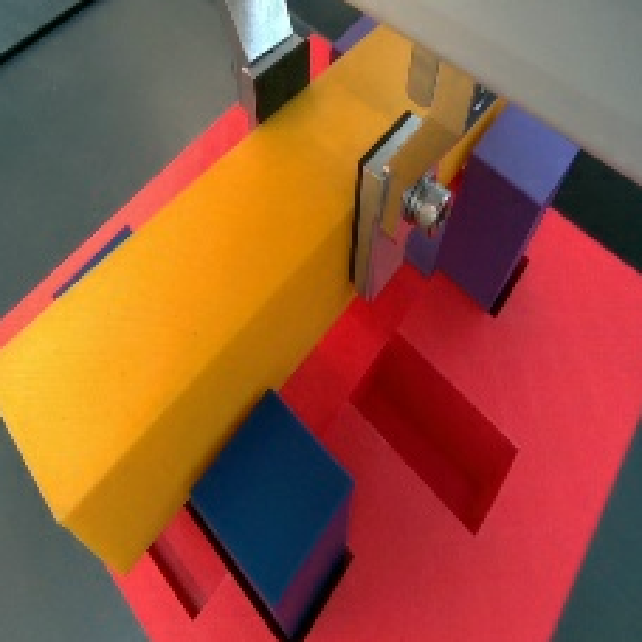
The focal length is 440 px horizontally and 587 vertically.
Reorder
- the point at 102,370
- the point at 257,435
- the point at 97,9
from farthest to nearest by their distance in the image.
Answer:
the point at 97,9 > the point at 257,435 > the point at 102,370

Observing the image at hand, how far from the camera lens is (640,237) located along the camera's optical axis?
27.2 centimetres

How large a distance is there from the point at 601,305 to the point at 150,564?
21.0cm

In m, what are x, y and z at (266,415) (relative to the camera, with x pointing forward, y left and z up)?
(0.121, 0.015, -0.019)

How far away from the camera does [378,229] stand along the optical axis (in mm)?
117

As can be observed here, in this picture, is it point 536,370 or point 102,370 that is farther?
point 536,370

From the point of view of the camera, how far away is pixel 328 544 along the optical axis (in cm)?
12.3

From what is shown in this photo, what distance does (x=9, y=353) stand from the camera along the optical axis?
93mm

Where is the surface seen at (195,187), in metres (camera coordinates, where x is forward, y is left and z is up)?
(0.116, 0.034, 0.027)

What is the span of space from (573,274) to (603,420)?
2.19 inches

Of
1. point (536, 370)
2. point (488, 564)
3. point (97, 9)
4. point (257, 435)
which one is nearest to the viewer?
point (257, 435)

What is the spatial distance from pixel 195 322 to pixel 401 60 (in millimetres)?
99

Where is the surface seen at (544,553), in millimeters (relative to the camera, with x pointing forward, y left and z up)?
(164, -82, -64)

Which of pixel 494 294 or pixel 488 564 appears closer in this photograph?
pixel 488 564

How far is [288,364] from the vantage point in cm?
13.0

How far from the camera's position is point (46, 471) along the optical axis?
0.268 feet

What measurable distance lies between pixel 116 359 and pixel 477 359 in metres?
0.15

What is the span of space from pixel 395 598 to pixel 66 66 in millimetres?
371

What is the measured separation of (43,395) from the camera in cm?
8.8

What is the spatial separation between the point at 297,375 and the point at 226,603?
0.08 metres

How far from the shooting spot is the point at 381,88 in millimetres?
139

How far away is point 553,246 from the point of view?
0.22 m

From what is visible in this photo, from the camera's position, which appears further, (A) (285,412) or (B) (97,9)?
(B) (97,9)
